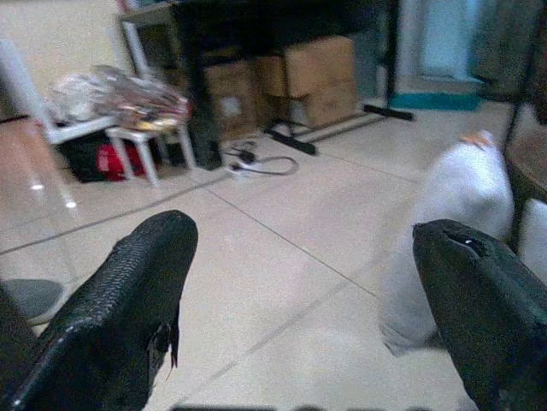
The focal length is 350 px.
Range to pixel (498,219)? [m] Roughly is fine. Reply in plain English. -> 0.50 m, roughly.
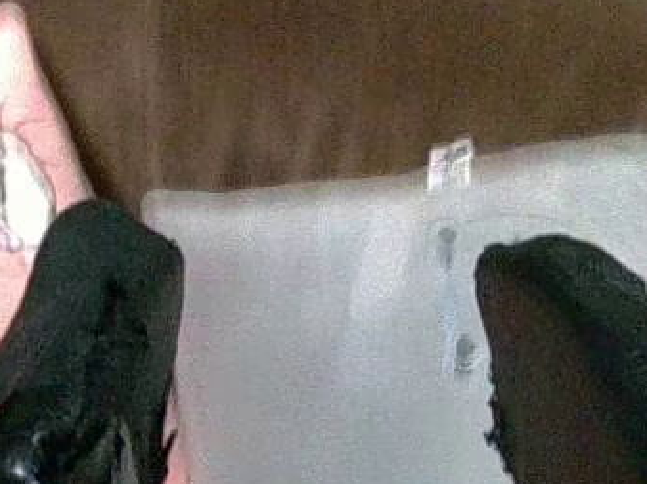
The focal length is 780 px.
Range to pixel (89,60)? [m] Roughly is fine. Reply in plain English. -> 0.45 m, roughly.
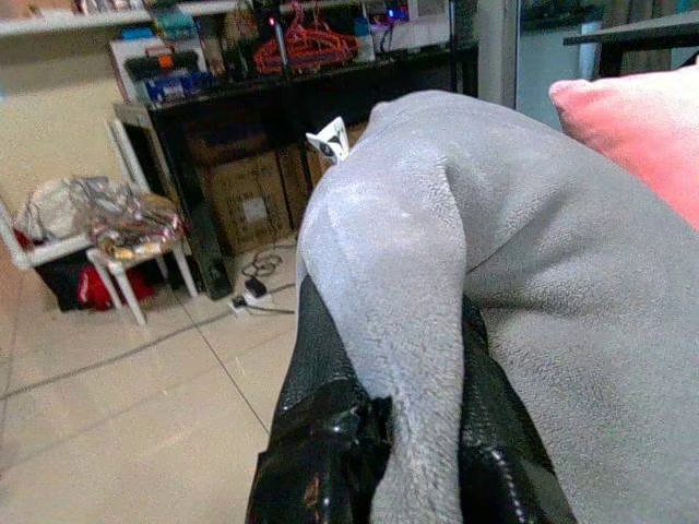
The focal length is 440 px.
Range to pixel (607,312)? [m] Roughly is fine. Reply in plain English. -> 0.10 m, roughly.
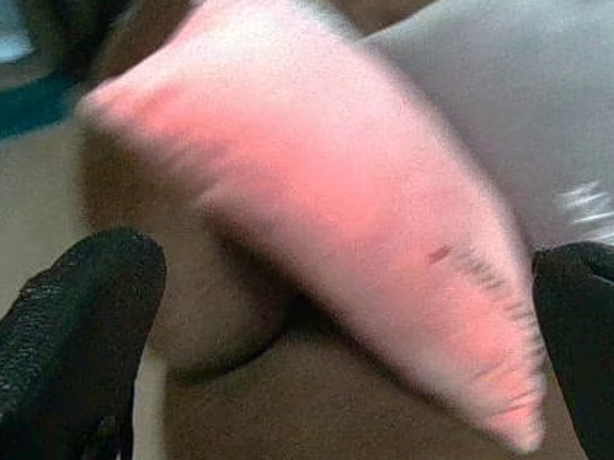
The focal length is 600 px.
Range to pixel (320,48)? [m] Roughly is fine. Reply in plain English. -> 0.43 m, roughly.
